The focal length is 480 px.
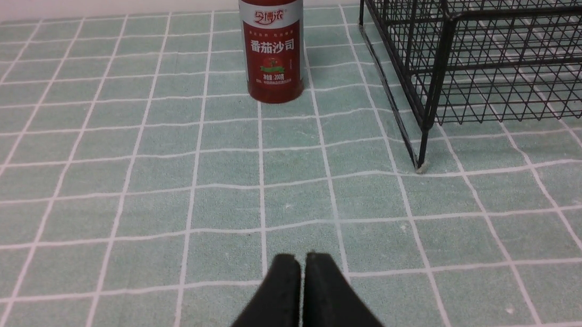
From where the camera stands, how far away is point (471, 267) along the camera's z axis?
10.99 inches

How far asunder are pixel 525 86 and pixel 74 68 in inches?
16.30

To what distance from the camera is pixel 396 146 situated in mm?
362

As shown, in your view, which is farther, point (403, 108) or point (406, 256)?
point (403, 108)

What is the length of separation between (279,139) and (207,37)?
0.187 m

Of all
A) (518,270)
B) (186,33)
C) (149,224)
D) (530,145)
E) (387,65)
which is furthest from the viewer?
(186,33)

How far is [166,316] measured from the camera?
0.852ft

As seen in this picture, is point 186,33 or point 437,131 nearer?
point 437,131

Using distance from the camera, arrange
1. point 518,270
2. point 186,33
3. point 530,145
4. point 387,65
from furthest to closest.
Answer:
point 186,33
point 387,65
point 530,145
point 518,270

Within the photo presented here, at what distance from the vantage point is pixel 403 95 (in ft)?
1.350

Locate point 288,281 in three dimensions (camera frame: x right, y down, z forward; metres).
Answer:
(-0.001, 0.024, 0.097)

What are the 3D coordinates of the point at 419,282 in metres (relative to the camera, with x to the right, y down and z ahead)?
(0.073, 0.068, 0.272)

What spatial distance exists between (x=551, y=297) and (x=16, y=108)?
0.424 m

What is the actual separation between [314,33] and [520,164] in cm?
25.2

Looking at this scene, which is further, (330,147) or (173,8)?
(173,8)

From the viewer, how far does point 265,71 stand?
0.393m

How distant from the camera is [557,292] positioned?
26.6 centimetres

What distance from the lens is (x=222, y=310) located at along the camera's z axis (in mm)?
262

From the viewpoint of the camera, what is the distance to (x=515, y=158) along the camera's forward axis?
35.0 centimetres

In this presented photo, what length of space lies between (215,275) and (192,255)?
0.072ft

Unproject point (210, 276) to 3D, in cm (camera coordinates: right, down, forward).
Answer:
(-4.7, 6.6, 27.8)

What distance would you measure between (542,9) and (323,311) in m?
0.245

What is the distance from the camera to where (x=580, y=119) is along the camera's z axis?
1.257ft
